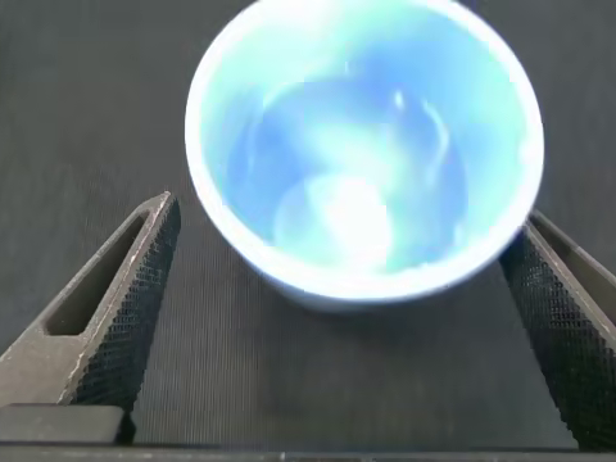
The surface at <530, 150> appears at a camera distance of 79 millimetres.
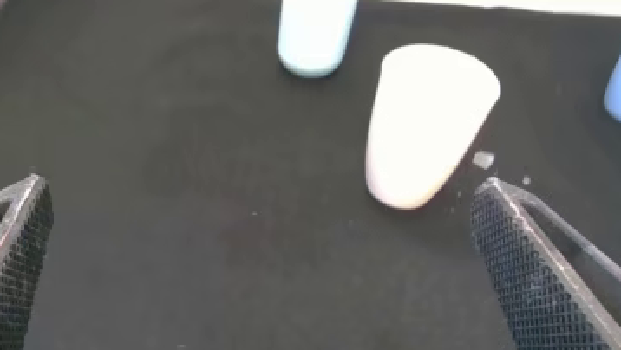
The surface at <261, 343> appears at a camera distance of 338 millimetres.
